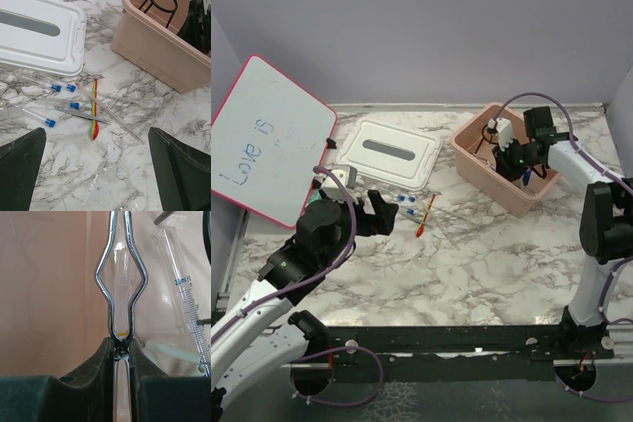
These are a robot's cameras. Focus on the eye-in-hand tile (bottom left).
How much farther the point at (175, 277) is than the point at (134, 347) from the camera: 69 mm.
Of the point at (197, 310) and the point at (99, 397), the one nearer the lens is the point at (99, 397).
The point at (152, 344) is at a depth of 195 mm.
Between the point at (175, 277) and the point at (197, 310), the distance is 40 mm.
